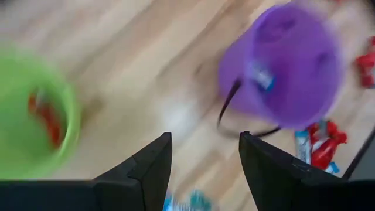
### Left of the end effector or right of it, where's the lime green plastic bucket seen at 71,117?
left

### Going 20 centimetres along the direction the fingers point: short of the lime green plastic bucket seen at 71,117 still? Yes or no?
No.

